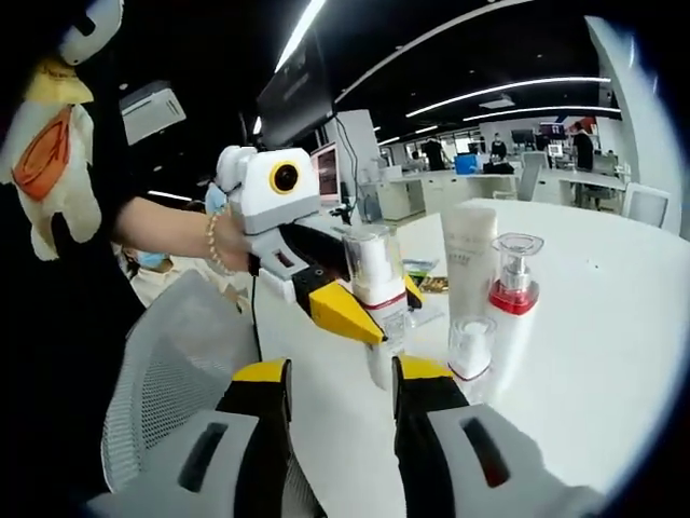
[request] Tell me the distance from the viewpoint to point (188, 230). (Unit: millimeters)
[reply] Roughly 239 mm.
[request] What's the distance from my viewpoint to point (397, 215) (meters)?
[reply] Approximately 3.915 m.
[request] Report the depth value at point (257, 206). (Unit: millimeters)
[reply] Somewhere near 168 mm.
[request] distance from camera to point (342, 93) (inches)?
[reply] Depth: 137.1 in.
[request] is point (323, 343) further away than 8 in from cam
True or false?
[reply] True
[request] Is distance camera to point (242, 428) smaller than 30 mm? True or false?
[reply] False
